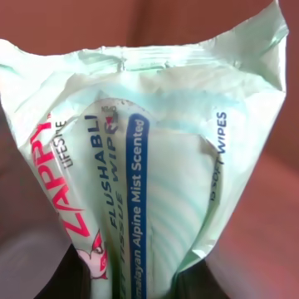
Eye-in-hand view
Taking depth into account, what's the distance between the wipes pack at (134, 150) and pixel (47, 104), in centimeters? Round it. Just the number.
4
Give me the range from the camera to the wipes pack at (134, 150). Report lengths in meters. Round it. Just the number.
0.07
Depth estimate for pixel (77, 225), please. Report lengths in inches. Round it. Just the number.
3
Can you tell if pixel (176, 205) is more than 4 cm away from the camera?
Yes.
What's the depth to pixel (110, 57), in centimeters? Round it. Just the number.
10
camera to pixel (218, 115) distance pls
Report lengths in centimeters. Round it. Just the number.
8
